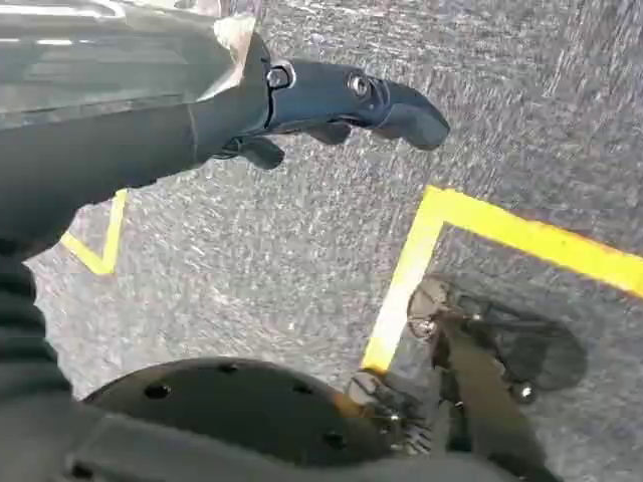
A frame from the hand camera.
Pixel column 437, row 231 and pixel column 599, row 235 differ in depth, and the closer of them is pixel column 599, row 235.
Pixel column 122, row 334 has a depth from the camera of 80.2 cm.
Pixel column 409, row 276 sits 51.3 cm from the camera.
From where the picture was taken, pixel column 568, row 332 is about 43.1 cm away.
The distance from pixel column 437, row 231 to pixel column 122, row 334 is 61.5 cm.
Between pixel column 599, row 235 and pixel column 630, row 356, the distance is 12.4 cm.
